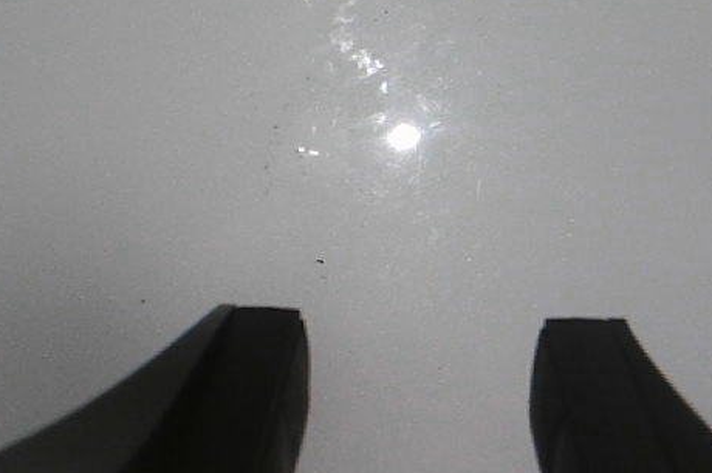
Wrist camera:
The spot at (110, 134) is 0 centimeters above the work surface.
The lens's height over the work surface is 30 centimeters.
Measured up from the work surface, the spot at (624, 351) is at 19 centimeters.
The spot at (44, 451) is 22 centimeters above the work surface.
